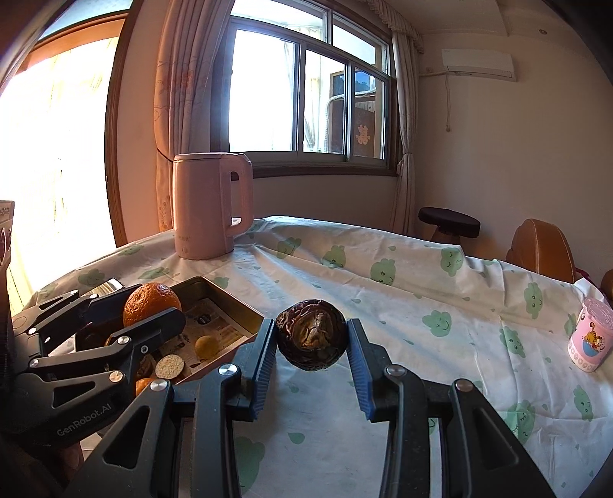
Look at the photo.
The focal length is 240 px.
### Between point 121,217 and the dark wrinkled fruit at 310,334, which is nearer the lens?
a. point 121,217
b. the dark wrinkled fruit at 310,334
b. the dark wrinkled fruit at 310,334

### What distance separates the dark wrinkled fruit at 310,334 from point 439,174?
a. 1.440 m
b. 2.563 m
b. 2.563 m

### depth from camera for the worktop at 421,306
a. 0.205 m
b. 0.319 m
b. 0.319 m

